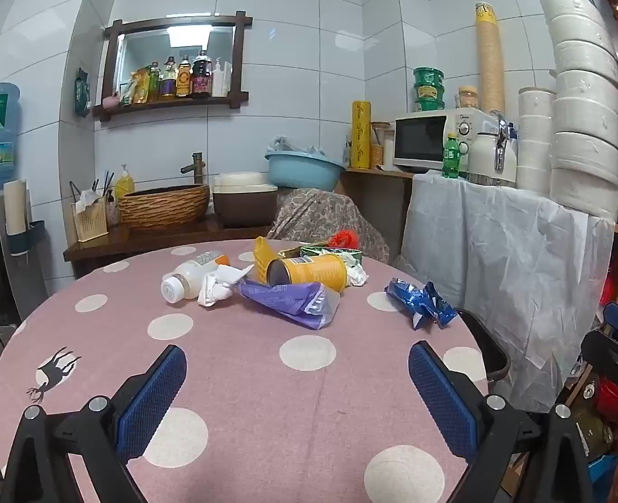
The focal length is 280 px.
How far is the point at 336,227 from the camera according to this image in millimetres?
1069

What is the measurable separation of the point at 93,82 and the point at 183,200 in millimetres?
860

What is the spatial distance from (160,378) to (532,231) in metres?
0.77

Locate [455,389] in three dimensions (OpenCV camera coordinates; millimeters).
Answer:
(46, 42, 70)

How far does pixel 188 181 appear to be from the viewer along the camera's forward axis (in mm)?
1229

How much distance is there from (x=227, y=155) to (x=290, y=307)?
1.12 metres

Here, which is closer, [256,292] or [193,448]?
[193,448]

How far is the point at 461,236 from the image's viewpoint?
0.77 meters

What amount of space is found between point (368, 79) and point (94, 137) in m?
1.51

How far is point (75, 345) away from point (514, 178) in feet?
3.59

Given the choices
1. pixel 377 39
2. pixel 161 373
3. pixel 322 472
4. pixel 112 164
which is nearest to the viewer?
pixel 161 373

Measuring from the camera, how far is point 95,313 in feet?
1.17

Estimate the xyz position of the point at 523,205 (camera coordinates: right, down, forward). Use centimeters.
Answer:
(56.4, -12.9, 55.9)

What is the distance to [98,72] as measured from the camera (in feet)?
2.77

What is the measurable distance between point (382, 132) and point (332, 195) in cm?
53.2

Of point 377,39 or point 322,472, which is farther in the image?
point 377,39

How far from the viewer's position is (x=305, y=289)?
0.37 meters

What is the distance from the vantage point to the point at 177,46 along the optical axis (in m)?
0.99

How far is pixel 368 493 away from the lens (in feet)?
0.48

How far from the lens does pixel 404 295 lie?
407 mm

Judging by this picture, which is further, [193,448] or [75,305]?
[75,305]

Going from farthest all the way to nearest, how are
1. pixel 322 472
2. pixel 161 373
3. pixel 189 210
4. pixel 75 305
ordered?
pixel 189 210 > pixel 75 305 > pixel 322 472 > pixel 161 373

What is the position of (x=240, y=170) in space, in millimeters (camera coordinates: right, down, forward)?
(-336, -406, 1316)
